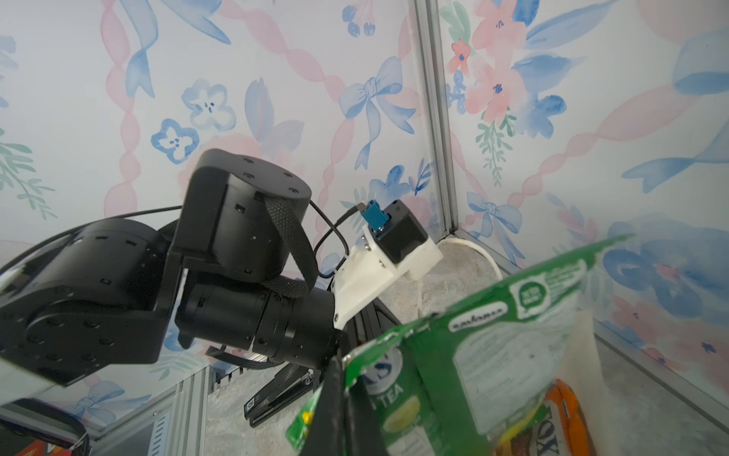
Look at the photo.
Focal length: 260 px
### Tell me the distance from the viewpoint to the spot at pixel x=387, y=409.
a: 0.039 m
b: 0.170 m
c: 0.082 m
c

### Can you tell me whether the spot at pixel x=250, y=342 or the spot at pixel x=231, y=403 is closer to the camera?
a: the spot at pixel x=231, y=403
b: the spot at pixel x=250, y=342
b

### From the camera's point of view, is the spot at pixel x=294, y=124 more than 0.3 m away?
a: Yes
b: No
a

